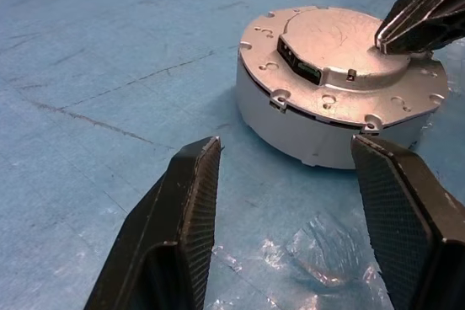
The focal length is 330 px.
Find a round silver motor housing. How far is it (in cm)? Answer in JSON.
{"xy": [318, 86], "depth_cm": 13.5}
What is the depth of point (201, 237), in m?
0.08
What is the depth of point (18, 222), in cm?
11.2
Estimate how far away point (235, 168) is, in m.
0.14
